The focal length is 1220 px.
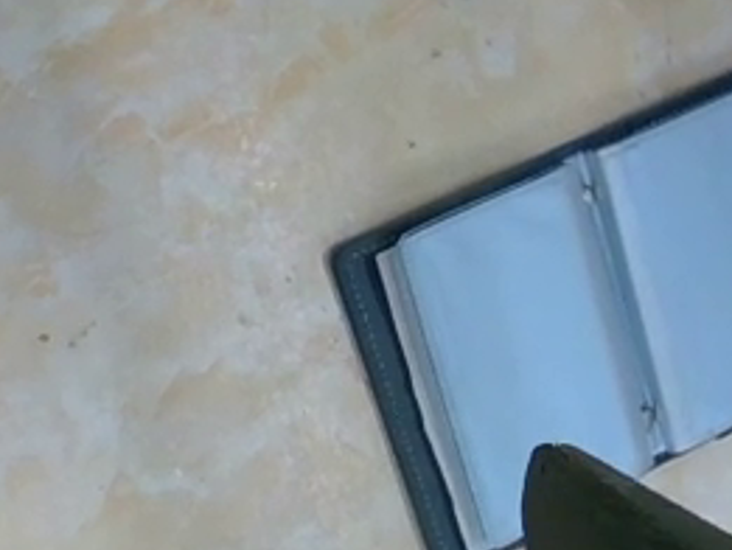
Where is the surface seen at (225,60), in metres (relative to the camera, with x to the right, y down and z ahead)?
(-0.038, -0.056, 0.319)

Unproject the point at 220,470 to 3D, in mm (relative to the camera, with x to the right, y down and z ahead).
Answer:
(-40, 53, 326)

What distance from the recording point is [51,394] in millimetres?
303

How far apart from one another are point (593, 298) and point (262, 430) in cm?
10.5

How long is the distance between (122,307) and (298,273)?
0.05m

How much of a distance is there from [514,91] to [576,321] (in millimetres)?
68

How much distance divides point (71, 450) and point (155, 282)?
4.9cm

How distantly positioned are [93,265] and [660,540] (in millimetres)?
216

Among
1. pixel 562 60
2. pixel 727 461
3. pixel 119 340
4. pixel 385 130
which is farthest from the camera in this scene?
pixel 727 461

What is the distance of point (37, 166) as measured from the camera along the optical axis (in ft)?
0.98

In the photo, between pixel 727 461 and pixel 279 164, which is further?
pixel 727 461

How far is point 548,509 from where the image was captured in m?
0.14

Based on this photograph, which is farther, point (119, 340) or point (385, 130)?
point (385, 130)

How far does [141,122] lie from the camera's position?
12.18 inches

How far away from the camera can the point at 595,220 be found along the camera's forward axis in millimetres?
364

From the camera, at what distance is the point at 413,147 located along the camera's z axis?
0.35m

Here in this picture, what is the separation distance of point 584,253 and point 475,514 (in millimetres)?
81

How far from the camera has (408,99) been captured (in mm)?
344

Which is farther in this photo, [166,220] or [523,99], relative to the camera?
[523,99]

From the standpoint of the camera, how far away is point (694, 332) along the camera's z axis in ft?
1.26

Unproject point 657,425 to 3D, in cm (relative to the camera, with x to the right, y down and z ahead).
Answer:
(8.5, 4.5, 38.2)

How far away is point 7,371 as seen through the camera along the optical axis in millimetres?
297

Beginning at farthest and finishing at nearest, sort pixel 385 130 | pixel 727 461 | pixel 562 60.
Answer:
pixel 727 461 → pixel 562 60 → pixel 385 130
